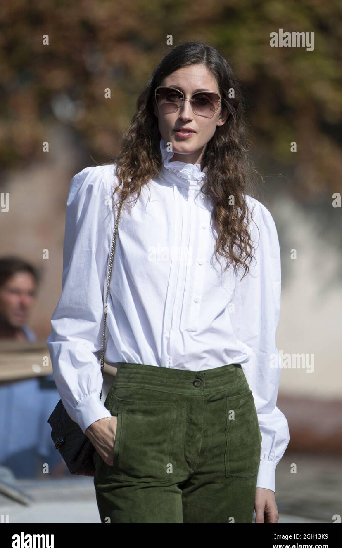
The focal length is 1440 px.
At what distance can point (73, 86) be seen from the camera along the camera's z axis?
1162cm

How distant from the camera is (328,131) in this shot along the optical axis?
12212 millimetres

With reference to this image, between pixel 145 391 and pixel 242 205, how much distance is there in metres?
0.80

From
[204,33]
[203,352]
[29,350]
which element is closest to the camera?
[203,352]

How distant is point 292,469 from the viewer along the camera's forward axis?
1140cm

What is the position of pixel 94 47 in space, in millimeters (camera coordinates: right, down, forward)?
(-613, -1824, 11617)

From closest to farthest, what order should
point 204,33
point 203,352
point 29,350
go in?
point 203,352 → point 29,350 → point 204,33

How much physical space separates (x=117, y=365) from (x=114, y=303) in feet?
0.52

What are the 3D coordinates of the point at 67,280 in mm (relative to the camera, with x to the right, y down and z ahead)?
(-261, 16, 3662)

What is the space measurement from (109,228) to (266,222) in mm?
679

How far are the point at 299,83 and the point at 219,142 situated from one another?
7718 millimetres

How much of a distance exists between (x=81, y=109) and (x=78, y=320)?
820 cm

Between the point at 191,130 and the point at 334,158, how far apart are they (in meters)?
8.41

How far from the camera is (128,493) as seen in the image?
3.40 metres

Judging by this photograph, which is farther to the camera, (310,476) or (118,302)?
(310,476)

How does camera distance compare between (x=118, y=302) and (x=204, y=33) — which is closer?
(x=118, y=302)

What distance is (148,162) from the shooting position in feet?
12.8

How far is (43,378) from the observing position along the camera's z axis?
30.4 feet

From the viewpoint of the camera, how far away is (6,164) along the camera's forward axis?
38.4 feet

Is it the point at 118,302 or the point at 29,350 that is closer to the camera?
the point at 118,302

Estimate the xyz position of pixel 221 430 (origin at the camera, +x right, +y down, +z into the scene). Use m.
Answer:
(0.12, 0.39, 3.56)

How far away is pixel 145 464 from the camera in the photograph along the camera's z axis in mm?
3404

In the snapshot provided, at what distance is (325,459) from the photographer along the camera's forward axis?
39.8 ft
